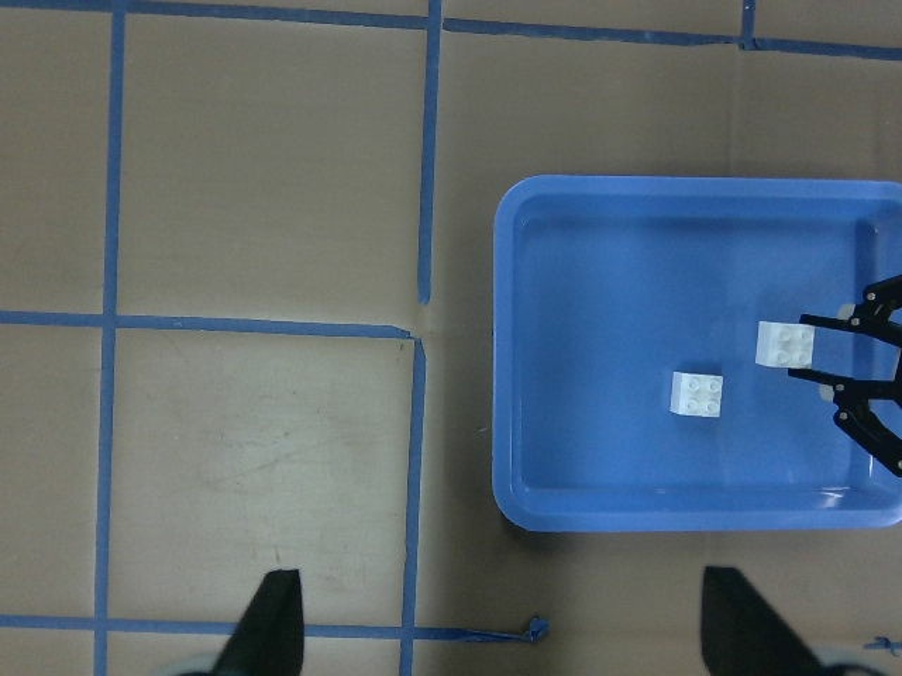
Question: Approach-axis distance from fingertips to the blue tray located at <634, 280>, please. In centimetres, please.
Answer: 36.4 centimetres

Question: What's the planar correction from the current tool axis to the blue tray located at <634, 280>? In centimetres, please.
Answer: right by 13.0 centimetres / up by 6.7 centimetres

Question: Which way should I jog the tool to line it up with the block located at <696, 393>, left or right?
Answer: right

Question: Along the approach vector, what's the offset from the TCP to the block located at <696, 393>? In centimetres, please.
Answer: 33.8 centimetres

